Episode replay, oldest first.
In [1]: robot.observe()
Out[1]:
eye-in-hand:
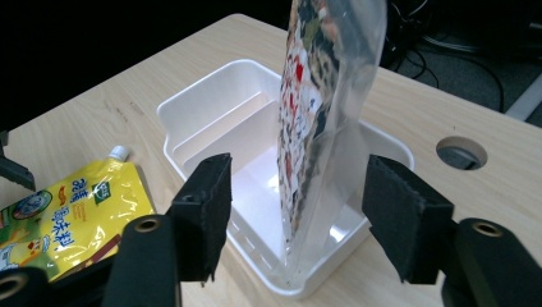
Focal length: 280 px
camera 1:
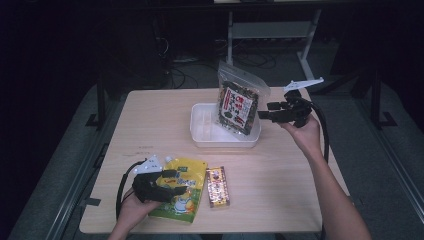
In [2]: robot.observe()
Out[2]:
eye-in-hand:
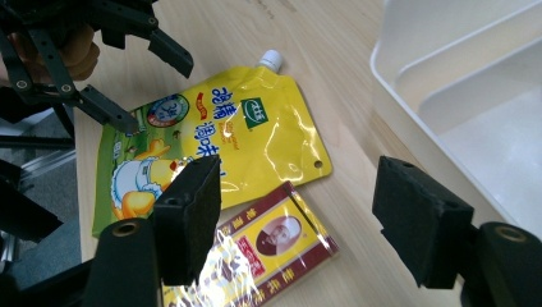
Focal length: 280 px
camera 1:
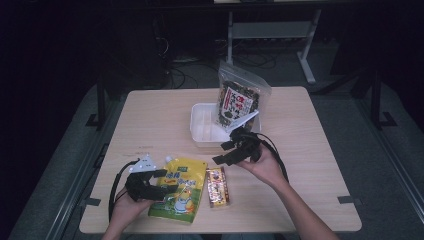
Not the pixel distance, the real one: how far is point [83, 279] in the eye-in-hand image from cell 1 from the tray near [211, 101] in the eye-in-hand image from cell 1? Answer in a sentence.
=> I get 11.4 in.
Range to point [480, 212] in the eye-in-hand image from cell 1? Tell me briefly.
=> Somewhere near 10.4 in.
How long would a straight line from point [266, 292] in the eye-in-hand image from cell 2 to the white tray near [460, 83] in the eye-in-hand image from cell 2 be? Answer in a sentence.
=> It comes to 6.8 in.
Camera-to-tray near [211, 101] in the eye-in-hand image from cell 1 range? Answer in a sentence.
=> I'd estimate 13.1 in.
